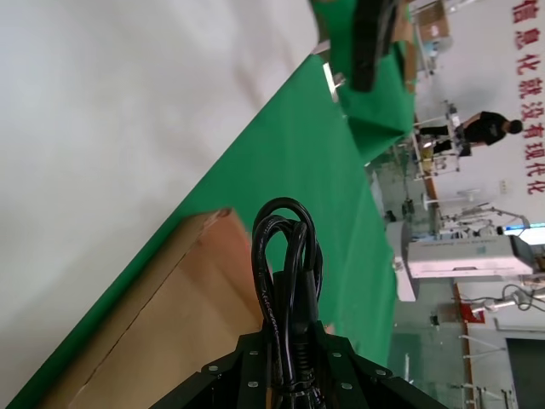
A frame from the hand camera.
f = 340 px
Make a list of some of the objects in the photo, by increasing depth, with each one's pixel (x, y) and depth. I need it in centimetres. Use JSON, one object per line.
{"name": "brown cardboard box", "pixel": [189, 308], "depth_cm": 27.8}
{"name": "white machine", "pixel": [489, 256], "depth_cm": 257.6}
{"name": "brown cardboard box", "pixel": [432, 20], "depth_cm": 327.0}

